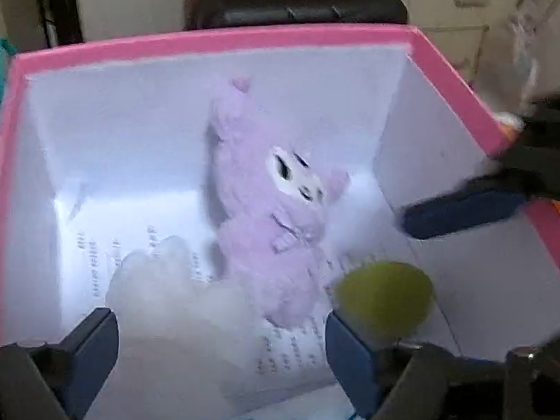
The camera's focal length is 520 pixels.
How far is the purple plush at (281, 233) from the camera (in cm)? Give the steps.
Physical size ≈ 10.1 cm
Edges: (279, 128), (284, 327)
Size in the image = √((284 − 279)² + (327 − 128)²) = 199 px
Distance = focal length × physical size / size in the image = 520 × 10.1 / 199 = 26.4 cm
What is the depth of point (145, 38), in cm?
23.1
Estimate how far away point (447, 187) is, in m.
0.240
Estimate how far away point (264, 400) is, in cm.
21.1
